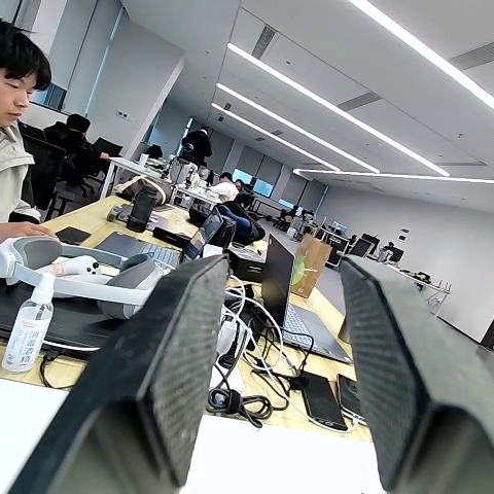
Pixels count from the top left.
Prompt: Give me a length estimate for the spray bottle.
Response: approx. 0.145 m

